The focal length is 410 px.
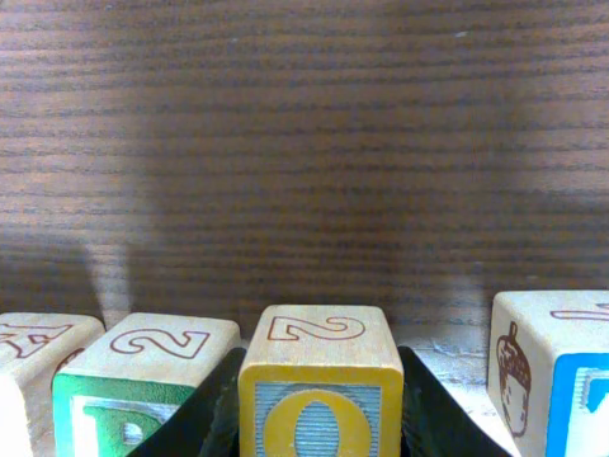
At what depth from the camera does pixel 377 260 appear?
0.327 ft

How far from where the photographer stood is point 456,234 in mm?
97

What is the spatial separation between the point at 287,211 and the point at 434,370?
0.055 metres

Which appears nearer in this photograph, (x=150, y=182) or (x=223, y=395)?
(x=223, y=395)

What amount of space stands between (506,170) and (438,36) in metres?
0.034

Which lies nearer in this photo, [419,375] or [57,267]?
[419,375]

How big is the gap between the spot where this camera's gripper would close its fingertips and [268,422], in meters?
0.022

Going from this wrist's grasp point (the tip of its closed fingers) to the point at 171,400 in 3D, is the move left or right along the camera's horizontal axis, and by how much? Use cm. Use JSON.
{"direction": "left", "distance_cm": 2.6}

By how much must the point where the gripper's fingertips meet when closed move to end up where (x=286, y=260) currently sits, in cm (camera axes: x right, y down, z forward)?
(-0.5, -2.6, 0.7)

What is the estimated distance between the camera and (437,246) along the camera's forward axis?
0.321 feet

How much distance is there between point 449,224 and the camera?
0.096 meters

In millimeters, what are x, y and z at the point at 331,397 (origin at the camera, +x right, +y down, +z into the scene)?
(5, 30, 73)

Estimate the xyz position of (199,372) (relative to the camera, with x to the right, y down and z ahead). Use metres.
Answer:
(-0.021, 0.029, 0.083)

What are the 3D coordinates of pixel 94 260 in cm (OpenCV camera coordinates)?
(-5.4, 0.8, 10.6)

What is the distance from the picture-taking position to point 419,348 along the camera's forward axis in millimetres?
103

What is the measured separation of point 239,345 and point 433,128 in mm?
70

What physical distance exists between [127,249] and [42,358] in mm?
30

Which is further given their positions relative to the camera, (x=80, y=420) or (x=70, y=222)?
(x=70, y=222)

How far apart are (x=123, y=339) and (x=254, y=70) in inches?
2.68

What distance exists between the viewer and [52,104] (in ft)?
0.326

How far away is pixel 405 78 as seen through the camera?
0.091 meters

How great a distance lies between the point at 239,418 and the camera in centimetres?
8.2

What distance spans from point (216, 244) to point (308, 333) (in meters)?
0.034

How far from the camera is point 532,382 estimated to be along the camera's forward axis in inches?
3.06
